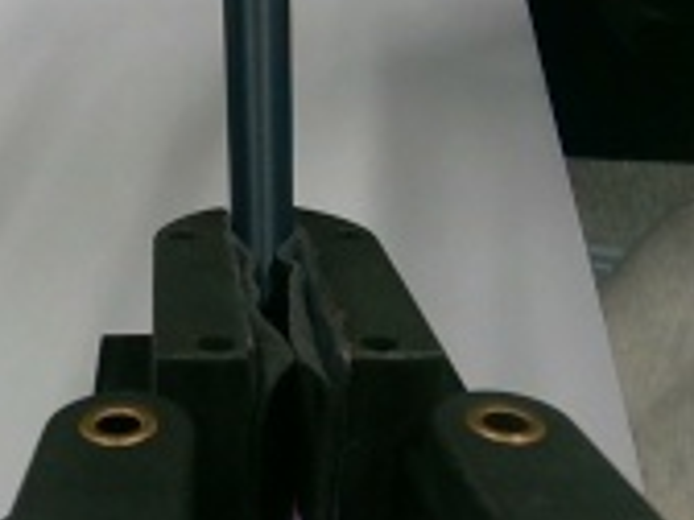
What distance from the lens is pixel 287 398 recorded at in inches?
3.66

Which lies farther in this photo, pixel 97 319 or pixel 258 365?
pixel 97 319

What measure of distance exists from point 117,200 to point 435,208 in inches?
3.89

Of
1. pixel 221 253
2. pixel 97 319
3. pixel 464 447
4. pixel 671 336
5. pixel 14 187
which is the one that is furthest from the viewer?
pixel 671 336

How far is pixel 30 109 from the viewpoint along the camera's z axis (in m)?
0.308

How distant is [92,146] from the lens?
0.293 metres

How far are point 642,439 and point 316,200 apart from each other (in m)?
0.115

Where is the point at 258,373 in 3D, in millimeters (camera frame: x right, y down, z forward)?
(-9, 11, 87)

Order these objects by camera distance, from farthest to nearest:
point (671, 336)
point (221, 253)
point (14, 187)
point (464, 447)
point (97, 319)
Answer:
1. point (671, 336)
2. point (14, 187)
3. point (97, 319)
4. point (221, 253)
5. point (464, 447)

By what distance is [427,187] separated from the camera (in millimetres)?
299

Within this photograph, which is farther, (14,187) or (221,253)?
(14,187)

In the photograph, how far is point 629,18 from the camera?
458 millimetres

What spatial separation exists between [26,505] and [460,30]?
373 mm

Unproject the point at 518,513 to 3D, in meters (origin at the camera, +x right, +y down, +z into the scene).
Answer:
(0.012, 0.018, 0.067)

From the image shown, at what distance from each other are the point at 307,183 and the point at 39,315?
10.3cm

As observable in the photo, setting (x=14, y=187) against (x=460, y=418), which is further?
(x=14, y=187)

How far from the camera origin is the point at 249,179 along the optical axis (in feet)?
0.334

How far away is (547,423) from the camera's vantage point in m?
0.079

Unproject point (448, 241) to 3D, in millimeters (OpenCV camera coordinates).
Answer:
(28, -5, 276)

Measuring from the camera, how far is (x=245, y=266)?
0.102 meters

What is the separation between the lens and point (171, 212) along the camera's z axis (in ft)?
0.880

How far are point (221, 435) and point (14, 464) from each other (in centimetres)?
12.2
